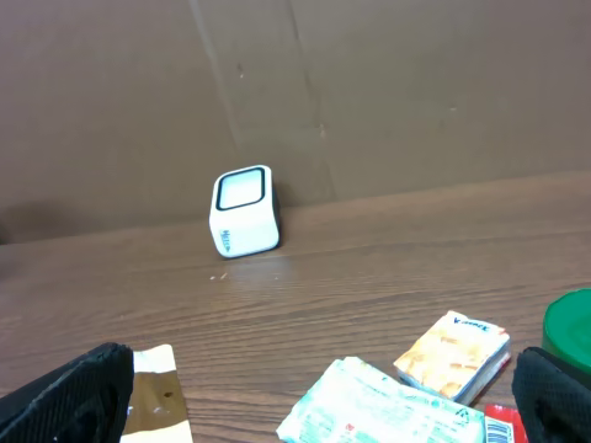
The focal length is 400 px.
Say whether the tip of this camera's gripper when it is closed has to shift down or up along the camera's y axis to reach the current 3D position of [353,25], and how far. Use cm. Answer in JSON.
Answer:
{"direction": "up", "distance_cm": 29.7}

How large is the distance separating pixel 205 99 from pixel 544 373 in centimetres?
63.6

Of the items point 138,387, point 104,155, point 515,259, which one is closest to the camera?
point 138,387

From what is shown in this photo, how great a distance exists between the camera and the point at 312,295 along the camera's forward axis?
17.13 inches

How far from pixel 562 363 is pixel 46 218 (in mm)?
992

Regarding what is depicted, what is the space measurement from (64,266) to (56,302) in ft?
0.453

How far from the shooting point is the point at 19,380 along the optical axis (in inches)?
17.47

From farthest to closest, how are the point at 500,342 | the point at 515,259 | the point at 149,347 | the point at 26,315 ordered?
1. the point at 26,315
2. the point at 149,347
3. the point at 515,259
4. the point at 500,342

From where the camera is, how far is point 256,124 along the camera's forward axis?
2.084ft

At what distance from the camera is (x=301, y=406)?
0.280m

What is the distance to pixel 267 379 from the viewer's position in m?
0.344

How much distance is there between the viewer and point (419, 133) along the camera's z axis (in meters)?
0.566

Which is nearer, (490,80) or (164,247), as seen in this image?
(490,80)

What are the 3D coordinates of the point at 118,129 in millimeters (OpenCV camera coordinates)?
(-306, -160, 717)

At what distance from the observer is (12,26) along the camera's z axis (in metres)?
0.682

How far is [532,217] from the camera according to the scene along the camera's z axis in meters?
0.451

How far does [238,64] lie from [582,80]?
46.8 cm

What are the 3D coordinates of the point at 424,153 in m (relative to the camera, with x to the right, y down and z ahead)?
(0.191, -0.101, 0.577)

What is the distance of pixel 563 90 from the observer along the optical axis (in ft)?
1.592

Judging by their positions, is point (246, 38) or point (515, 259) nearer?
point (515, 259)

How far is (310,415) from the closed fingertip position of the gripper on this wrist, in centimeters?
20.3

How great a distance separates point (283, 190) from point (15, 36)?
511 millimetres

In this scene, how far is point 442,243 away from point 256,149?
13.34 inches

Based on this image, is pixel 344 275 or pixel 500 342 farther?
pixel 344 275

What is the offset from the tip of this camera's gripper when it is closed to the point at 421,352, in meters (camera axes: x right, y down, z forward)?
(0.087, 0.063, 0.195)

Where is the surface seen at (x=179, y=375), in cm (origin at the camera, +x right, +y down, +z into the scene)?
(-10.8, 14.4, 38.1)

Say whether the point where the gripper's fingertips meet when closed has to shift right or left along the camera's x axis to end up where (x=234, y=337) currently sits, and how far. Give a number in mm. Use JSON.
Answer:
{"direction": "left", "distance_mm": 68}
